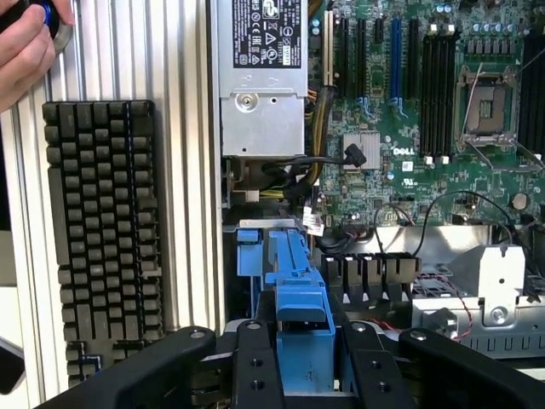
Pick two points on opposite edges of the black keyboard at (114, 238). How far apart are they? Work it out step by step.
True span ≈ 12.1 cm
Edge pixels: (56, 244), (160, 235)
Span in the image = sqrt((160 - 56)^2 + (244 - 235)^2) = 104 px
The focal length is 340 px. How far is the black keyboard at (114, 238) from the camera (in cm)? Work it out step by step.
Depth = focal length * true span / span in the image = 340 * 12.1 / 104 = 39.6 cm
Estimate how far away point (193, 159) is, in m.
0.415
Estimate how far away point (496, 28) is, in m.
0.390
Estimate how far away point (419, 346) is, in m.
0.098
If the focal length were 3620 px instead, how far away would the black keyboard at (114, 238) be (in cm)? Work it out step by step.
Depth = focal length * true span / span in the image = 3620 * 12.1 / 104 = 421.2 cm
